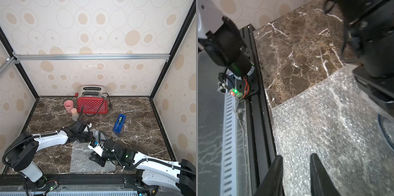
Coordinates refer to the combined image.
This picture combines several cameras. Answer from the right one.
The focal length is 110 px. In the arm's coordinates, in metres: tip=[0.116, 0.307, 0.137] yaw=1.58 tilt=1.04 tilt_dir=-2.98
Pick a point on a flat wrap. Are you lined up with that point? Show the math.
Flat wrap: at (326, 118)
Where the gripper would land if it went straight down: (314, 165)
Error right in the picture ≈ 0.033 m
Error up in the picture ≈ 0.080 m
Picture right, in the arm's axes = (cos(yaw), sin(yaw)) = (cos(1.58), sin(1.58)) = (-0.009, 1.000)
Picture up, in the arm's axes = (-sin(yaw), cos(yaw)) = (-1.000, -0.009)
Move = error right * picture right + error up * picture up = 0.033 * (-0.009, 1.000) + 0.080 * (-1.000, -0.009) = (-0.080, 0.032) m
Goal = tip + move = (0.116, 0.307) + (-0.080, 0.032) = (0.036, 0.339) m
Length of the move = sqrt((-0.080)^2 + 0.032^2) = 0.086 m
Lined up (within 0.02 m)? 0.086 >= 0.02, so no
